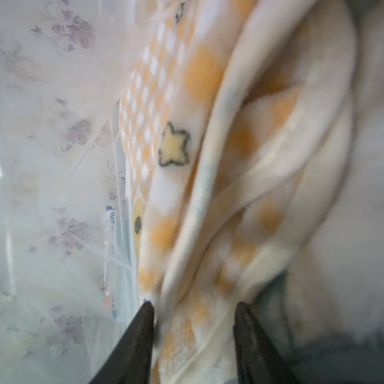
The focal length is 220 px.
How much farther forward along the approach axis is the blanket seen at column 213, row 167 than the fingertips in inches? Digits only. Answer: 0.7
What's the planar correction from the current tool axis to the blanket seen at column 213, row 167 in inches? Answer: 0.3 to the right; 2.3 up
